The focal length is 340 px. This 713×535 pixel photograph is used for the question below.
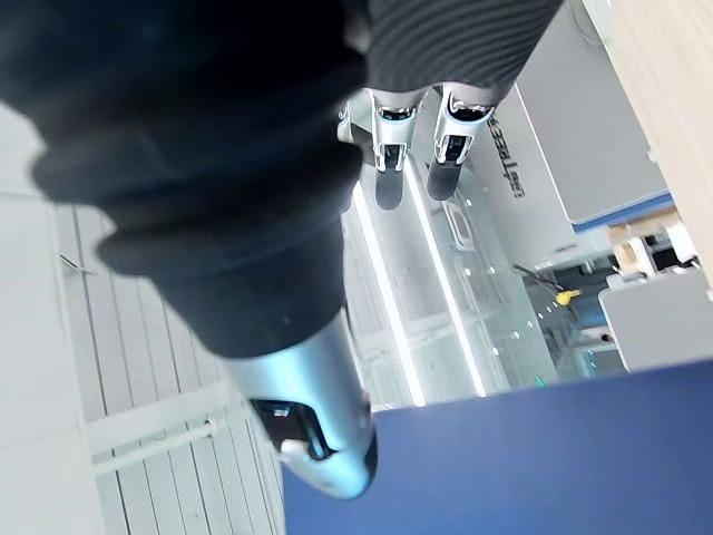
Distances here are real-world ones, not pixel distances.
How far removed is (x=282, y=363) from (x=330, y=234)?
0.048 metres

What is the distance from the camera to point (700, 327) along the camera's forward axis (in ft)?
3.107

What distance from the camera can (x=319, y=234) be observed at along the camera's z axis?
0.071 metres

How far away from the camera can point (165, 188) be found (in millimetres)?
57

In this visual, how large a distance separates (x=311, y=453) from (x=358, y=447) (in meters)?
0.025

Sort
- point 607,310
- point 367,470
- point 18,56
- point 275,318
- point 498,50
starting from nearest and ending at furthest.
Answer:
point 18,56
point 275,318
point 498,50
point 367,470
point 607,310

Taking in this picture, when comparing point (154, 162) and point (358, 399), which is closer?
point (154, 162)

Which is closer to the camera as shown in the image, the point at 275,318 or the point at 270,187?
the point at 270,187

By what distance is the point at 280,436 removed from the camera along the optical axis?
16.1 cm

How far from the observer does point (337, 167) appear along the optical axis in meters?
0.065

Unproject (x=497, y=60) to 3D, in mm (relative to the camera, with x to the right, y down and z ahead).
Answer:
(67, -96, 148)

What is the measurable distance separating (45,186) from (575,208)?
4.446ft

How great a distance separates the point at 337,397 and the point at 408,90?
0.145 metres

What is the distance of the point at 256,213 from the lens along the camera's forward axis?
0.061 meters

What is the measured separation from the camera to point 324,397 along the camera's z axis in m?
0.123

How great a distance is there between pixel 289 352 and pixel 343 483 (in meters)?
0.120

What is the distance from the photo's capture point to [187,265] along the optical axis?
0.207 feet

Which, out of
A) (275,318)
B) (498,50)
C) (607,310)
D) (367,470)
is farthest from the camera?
(607,310)

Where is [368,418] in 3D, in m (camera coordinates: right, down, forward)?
(0.012, 0.072, 0.176)

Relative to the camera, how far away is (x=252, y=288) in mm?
71

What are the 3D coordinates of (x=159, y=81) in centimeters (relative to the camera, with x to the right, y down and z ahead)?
(-2.7, -2.9, 4.9)

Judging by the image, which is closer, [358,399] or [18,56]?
[18,56]
